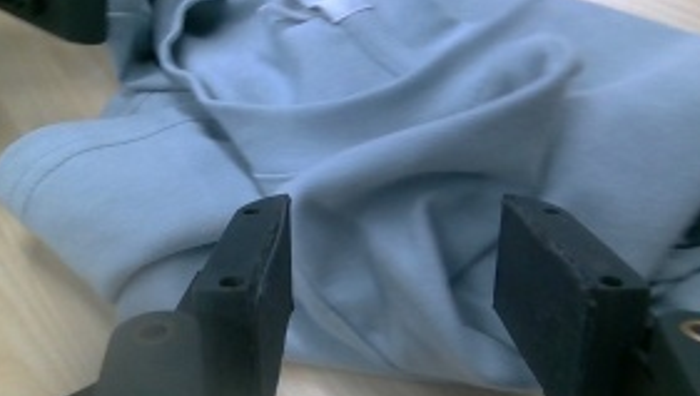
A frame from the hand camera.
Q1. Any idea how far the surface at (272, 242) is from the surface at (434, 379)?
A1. Approx. 6.8 centimetres

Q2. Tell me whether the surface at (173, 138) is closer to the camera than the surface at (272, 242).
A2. No

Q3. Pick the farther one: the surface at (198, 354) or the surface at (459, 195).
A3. The surface at (459, 195)

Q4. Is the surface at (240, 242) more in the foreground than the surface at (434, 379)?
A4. Yes

